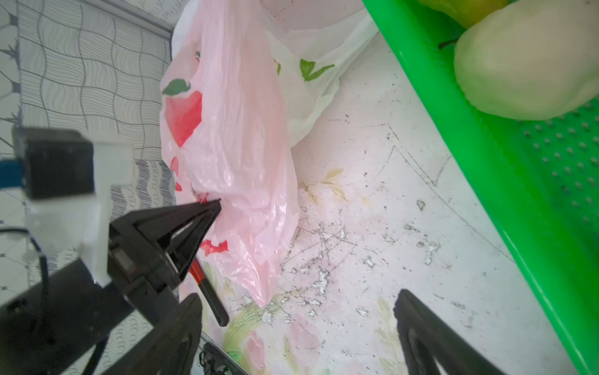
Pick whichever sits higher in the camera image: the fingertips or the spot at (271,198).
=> The spot at (271,198).
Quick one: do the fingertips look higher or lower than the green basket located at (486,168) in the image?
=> Lower.
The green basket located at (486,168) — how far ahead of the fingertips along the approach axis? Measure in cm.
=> About 4.7 cm.
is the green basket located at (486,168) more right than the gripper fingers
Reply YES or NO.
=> YES.
